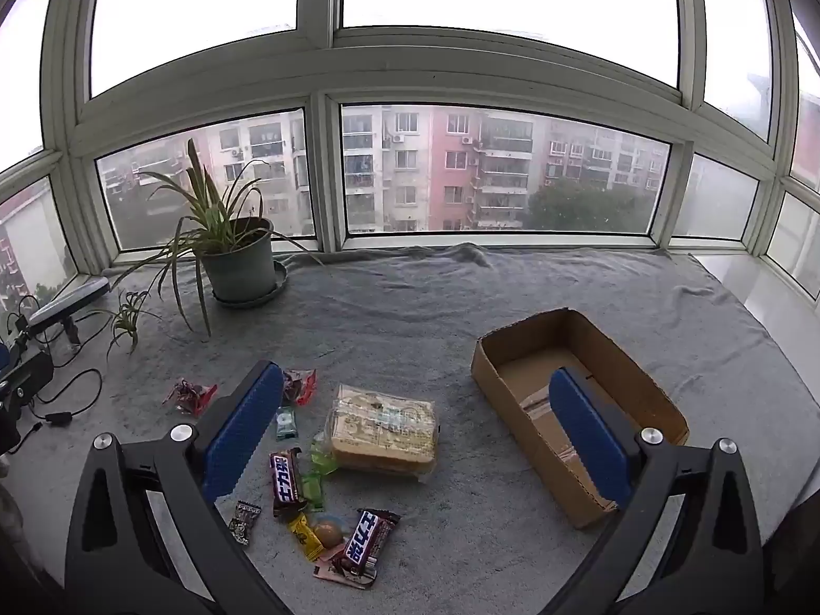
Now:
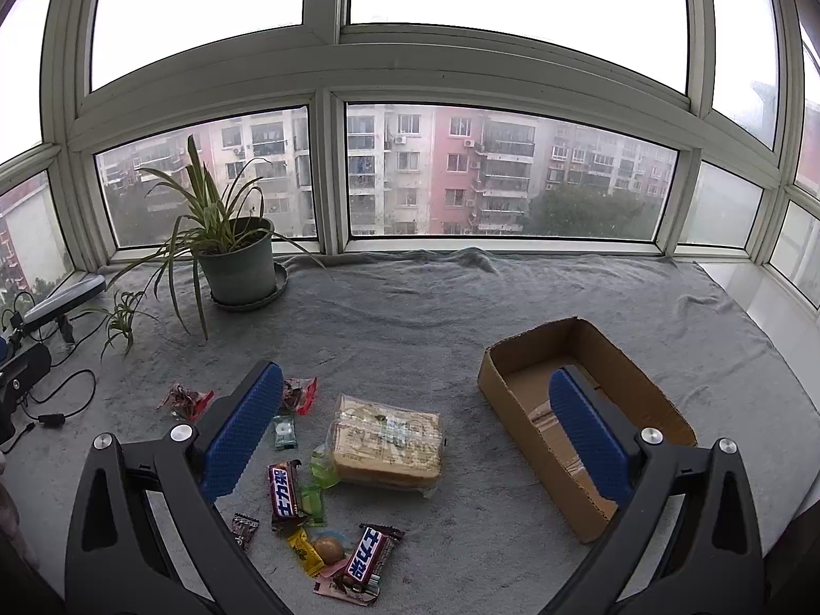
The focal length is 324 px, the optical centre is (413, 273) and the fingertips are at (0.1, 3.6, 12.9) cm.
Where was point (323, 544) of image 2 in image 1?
[322, 528]
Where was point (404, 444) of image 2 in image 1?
[400, 430]
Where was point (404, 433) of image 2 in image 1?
[399, 420]
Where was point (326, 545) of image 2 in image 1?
[325, 529]
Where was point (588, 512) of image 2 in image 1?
[581, 497]
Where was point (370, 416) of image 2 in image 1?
[367, 404]
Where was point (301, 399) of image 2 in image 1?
[301, 390]
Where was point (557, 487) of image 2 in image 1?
[550, 473]
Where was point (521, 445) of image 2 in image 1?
[515, 432]
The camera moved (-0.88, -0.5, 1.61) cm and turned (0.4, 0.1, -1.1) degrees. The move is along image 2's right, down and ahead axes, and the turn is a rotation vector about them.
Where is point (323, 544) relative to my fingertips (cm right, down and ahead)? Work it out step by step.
Same point in image 1: (322, 528)
Lens distortion: too large to triangulate
Depth by eye ≈ 20.2 cm
Right of the camera ≈ -7.9 cm
Down from the camera ≈ 24.0 cm
From the fingertips = (right, down, depth) - fingertips = (-7.9, 24.0, 20.2) - (0.1, 3.6, 12.9) = (-8.0, 20.4, 7.3) cm
Would the fingertips close on that exact spot? no
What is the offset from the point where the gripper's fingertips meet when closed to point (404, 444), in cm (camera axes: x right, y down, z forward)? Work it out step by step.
Same point in image 1: (400, 430)
Lens distortion: too large to triangulate
Depth by eye ≈ 27.6 cm
Right of the camera ≈ -0.8 cm
Down from the camera ≈ 16.2 cm
From the fingertips = (right, down, depth) - fingertips = (-0.8, 16.2, 27.6) - (0.1, 3.6, 12.9) = (-0.9, 12.6, 14.7) cm
Would the fingertips close on that exact spot? no
